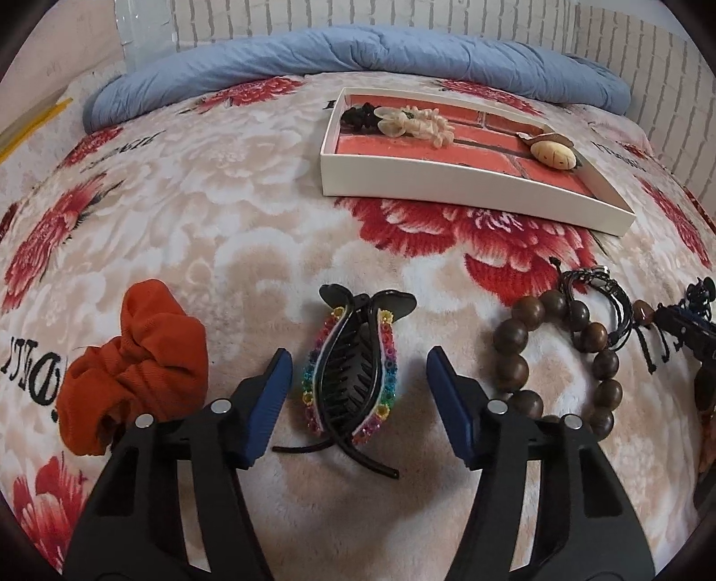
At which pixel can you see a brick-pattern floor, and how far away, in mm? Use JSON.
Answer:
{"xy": [462, 155], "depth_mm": 255}

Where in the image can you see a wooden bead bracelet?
(515,340)

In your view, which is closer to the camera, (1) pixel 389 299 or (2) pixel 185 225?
(1) pixel 389 299

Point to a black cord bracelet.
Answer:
(594, 282)

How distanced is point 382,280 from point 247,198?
130mm

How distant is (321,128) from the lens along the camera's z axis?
0.960ft

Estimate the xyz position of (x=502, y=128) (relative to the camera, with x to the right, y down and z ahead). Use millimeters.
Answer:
(223, -241, 336)

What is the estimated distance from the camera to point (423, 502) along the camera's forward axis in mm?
85

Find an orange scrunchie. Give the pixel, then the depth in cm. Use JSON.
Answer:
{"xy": [143, 358], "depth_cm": 9.1}

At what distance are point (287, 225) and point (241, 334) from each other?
0.276ft

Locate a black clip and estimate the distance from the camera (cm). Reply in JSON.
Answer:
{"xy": [358, 117], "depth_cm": 26.9}

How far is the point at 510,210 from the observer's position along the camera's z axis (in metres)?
0.197

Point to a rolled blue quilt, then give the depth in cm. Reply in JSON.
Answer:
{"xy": [358, 49], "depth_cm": 52.7}

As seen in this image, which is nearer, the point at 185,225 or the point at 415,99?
the point at 185,225

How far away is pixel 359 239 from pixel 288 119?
25.8 cm

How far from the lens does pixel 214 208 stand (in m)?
0.192

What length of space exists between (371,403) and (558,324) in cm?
12.4

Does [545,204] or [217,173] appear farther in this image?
[217,173]

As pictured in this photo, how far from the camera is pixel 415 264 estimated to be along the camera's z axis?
163 millimetres

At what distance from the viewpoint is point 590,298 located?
15.0 centimetres

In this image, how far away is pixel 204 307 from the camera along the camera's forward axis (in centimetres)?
13.9

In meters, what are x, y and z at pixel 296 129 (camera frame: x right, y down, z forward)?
(-0.074, -0.189, 0.293)

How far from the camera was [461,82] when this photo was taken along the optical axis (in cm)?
58.0
